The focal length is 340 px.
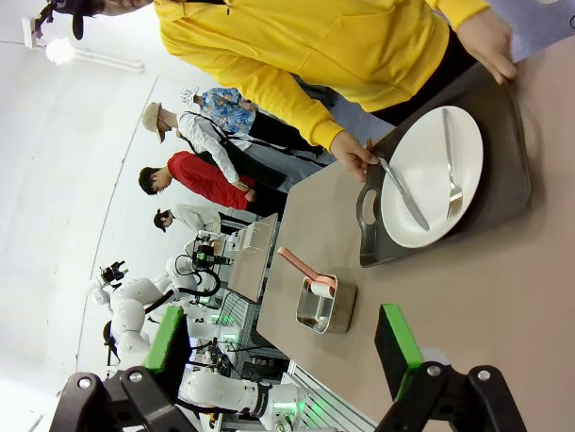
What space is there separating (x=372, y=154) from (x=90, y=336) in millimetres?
4674

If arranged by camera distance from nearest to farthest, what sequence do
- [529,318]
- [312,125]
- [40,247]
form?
[529,318], [312,125], [40,247]

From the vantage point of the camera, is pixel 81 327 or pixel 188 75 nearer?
pixel 81 327

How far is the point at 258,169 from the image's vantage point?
7.121 feet

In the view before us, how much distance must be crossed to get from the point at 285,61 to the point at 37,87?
5.091 meters

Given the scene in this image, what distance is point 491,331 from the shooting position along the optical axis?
365 millimetres

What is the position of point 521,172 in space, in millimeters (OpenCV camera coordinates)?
(315, -61, 384)

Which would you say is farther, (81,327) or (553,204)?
(81,327)

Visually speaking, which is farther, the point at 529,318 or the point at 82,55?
the point at 82,55

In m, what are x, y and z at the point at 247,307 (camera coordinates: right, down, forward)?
(-0.263, 0.600, 2.179)

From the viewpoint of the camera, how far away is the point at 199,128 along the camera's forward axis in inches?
78.62

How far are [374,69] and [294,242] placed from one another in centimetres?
65.2

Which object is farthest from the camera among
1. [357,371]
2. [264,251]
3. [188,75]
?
[188,75]

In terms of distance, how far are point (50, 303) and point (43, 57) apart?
3.625 metres

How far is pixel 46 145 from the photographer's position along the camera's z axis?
3.895 metres

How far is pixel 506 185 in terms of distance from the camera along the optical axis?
15.94 inches

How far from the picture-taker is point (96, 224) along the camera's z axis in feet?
13.621

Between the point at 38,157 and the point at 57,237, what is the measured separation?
1.165 metres

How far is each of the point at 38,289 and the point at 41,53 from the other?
3499mm

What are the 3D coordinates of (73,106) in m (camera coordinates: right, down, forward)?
(-3.085, -1.593, 4.087)

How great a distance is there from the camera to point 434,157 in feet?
1.841

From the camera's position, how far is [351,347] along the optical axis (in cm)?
65.5

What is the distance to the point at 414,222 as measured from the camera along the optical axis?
56.6 cm
